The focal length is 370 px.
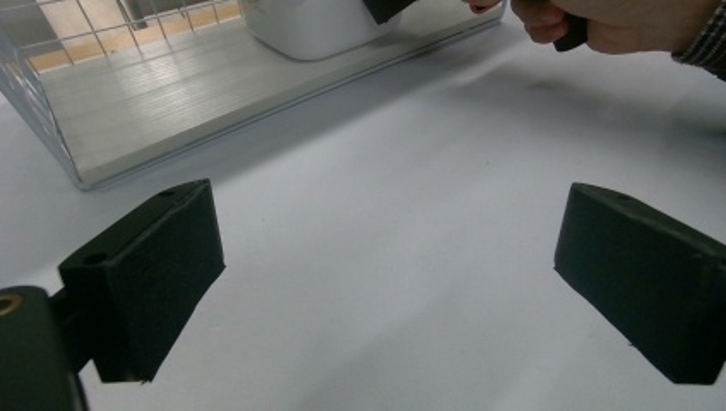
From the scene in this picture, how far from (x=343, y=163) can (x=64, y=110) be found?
198 millimetres

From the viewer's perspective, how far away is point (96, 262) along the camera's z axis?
0.061 metres

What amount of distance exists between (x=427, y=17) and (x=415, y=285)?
279 mm

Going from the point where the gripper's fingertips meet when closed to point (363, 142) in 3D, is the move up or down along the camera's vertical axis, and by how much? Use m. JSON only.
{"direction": "up", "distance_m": 0.044}

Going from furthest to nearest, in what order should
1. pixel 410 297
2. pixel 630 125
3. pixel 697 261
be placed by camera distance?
pixel 630 125 → pixel 410 297 → pixel 697 261

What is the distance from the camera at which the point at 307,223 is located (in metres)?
0.199

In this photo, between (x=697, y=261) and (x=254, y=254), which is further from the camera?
(x=254, y=254)

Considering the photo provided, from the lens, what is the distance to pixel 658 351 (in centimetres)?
7.0

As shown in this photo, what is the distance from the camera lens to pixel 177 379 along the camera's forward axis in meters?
0.144

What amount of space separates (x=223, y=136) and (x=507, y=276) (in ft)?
0.650

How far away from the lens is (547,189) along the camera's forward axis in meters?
0.214

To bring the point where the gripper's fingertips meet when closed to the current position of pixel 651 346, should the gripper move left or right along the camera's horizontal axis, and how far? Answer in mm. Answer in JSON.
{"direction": "right", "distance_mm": 46}

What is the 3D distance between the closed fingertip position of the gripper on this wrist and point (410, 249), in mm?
78

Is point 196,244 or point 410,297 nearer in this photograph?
point 196,244

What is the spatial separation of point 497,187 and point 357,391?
0.449ft

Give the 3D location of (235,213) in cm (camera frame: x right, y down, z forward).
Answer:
(-7.0, 0.4, 20.5)

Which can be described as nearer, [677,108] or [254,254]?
[254,254]

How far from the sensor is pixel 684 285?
6.5 centimetres

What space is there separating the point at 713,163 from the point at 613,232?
222mm

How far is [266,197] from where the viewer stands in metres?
0.213

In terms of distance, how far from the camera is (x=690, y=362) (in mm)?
65

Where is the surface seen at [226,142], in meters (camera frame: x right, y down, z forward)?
(-0.091, -0.042, 0.248)

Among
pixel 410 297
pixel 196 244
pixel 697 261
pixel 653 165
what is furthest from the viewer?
pixel 653 165

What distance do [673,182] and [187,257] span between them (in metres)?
0.261

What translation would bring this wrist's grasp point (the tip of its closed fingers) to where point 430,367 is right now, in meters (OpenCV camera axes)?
(0.017, 0.062, 0.034)

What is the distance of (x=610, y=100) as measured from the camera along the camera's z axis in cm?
27.8

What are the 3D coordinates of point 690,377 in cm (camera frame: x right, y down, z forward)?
(5.8, 3.0, 6.5)
